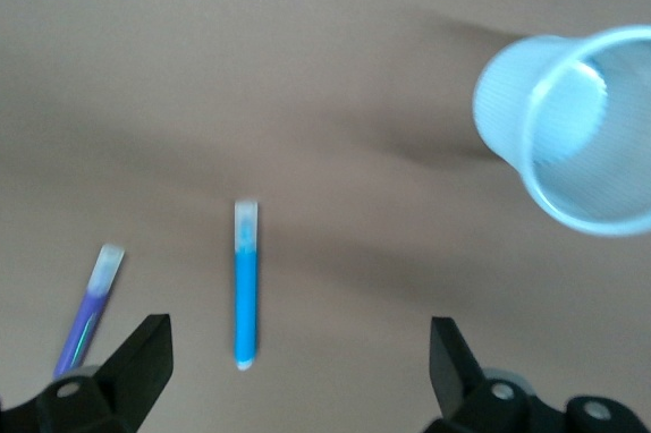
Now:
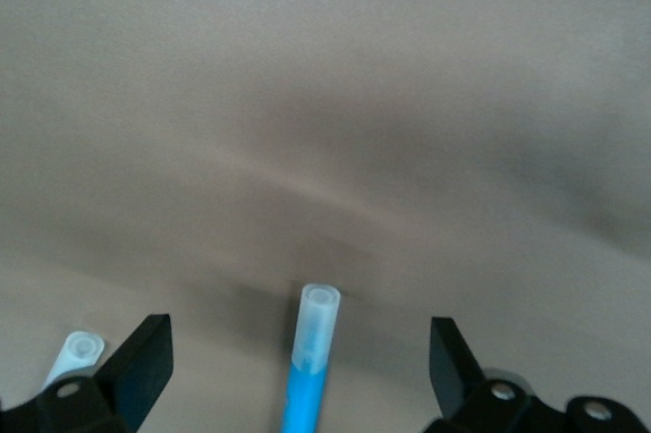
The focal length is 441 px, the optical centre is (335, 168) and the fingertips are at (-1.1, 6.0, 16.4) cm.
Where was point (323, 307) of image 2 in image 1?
[247, 211]
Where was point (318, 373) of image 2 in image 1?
[251, 255]
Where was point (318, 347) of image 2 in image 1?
[248, 237]
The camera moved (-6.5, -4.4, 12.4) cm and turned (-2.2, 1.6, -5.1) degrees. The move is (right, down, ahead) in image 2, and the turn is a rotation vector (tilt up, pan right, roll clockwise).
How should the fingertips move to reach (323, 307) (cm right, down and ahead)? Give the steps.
Same point in image 1: (247, 211)
Lens distortion: small
With the camera's turn undone = (247, 211) rotated by (2.2, -1.6, 5.1) degrees = (232, 186)
Disparity in y = 186 - 307 = -121 px
Pixels from centre = 186 - 168 = 18 px
Depth = (focal length × move down - pixels from centre × move ahead) / disparity = (441 × (-4.4) - 18 × 12.4) / (-121) = (-1940.4 - 223.2) / (-121) = -2163.6 / (-121) = 17.9 cm
Right of the camera = (x - centre x) × depth / focal length = (323 - 335) × 17.9 / 441 = -0.5 cm
Down from the camera = (y - centre y) × depth / focal length = (307 - 168) × 17.9 / 441 = 5.6 cm
From the fingertips = (right, down, depth) - fingertips = (-0.5, 5.6, 17.9) - (-1.1, 6.0, 16.4) = (0.6, -0.4, 1.5) cm
Would closing now pinch that exact spot? no
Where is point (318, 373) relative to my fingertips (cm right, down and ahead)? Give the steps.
Same point in image 1: (251, 255)
Lens distortion: small
With the camera's turn undone = (251, 255) rotated by (2.2, -1.6, 5.1) degrees = (232, 230)
Disparity in y = 230 - 373 = -143 px
Pixels from centre = 230 - 168 = 62 px
Depth = (focal length × move down - pixels from centre × move ahead) / disparity = (441 × (-4.4) - 62 × 12.4) / (-143) = (-1940.4 - 768.8) / (-143) = -2709.2 / (-143) = 18.9 cm
Right of the camera = (x - centre x) × depth / focal length = (318 - 335) × 18.9 / 441 = -0.7 cm
Down from the camera = (y - centre y) × depth / focal length = (373 - 168) × 18.9 / 441 = 8.8 cm
From the fingertips = (right, down, depth) - fingertips = (-0.7, 8.8, 18.9) - (-1.1, 6.0, 16.4) = (0.4, 2.8, 2.5) cm
Would closing now pinch that exact spot? no
